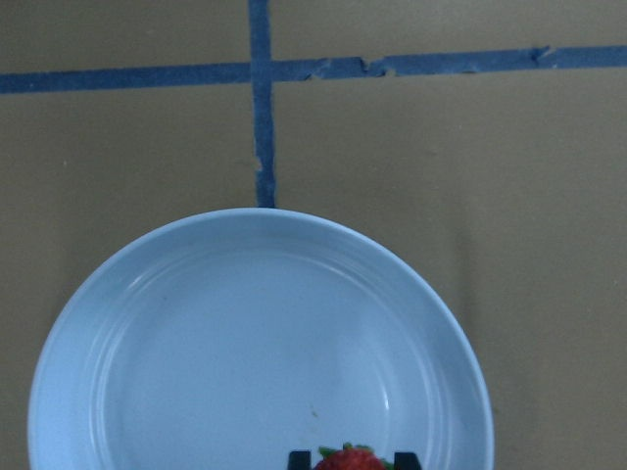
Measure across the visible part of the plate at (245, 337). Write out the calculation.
True span ~ 18.1 cm
Edges: (48, 339), (465, 339)
Apparent span = 465 - 48 = 417 px
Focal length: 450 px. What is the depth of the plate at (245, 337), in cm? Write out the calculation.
Depth = focal length * true span / apparent span = 450 * 18.1 / 417 = 19.5 cm
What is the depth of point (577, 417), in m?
0.214
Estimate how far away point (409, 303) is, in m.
0.200
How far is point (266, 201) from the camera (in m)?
0.219
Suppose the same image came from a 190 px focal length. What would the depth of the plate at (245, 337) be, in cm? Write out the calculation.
Depth = focal length * true span / apparent span = 190 * 18.1 / 417 = 8.2 cm
